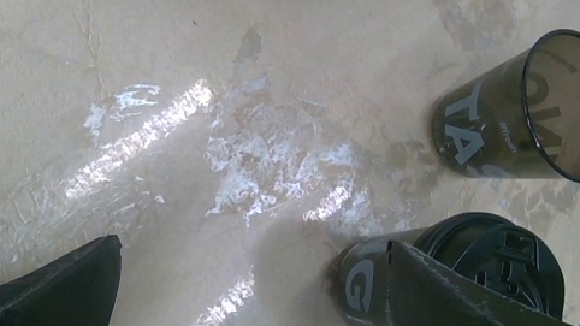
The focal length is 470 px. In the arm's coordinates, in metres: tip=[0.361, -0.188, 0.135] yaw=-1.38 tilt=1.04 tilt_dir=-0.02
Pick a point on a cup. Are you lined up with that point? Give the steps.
Cup: at (546, 114)
Going straight down, the gripper lands at: (185, 250)
Offset right in the image: about 0.237 m
Offset up in the image: about 0.092 m
Image right, in the arm's axes = (cos(yaw), sin(yaw)) = (cos(-1.38), sin(-1.38)) = (0.190, -0.982)
Image up, in the arm's axes = (-sin(yaw), cos(yaw)) = (0.982, 0.190)
Move = offset right * image right + offset up * image up = 0.237 * (0.190, -0.982) + 0.092 * (0.982, 0.190) = (0.135, -0.215) m
Target = tip + move = (0.361, -0.188) + (0.135, -0.215) = (0.496, -0.403) m
Length of the move = sqrt(0.135^2 + (-0.215)^2) = 0.254 m
Lined up (within 0.02 m)? 0.254 >= 0.02, so no
